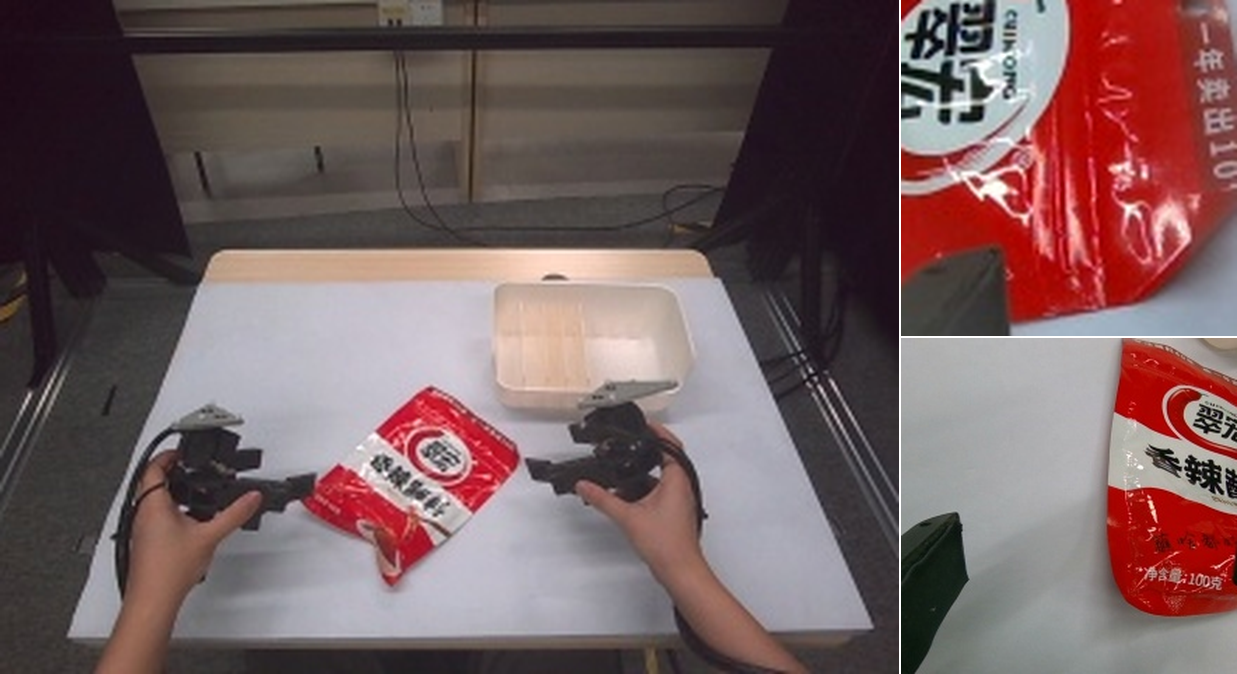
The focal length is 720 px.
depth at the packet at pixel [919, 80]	0.196m.
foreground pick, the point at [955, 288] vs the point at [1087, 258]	The point at [955, 288].
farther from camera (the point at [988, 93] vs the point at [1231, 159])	The point at [988, 93].
